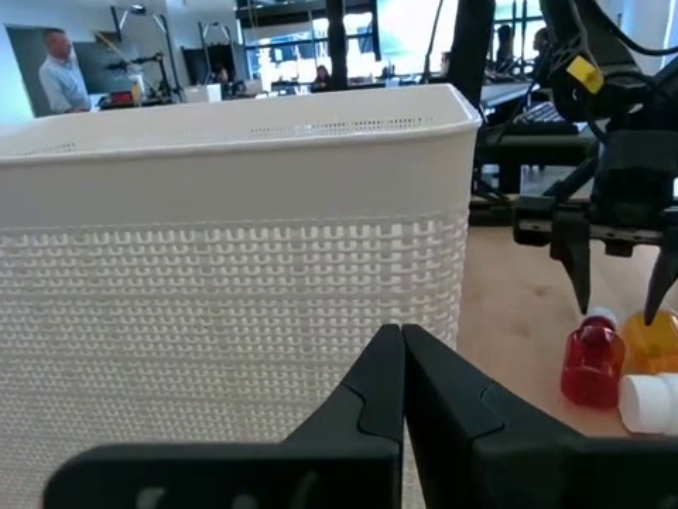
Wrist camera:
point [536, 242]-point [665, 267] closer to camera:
Point [665, 267]
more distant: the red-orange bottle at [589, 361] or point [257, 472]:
The red-orange bottle at [589, 361]
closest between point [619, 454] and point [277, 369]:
Point [619, 454]
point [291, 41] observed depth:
438.3 cm
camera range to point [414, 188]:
14.3 cm
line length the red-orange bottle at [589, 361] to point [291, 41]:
460.5 cm
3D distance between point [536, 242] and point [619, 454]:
40.7 cm
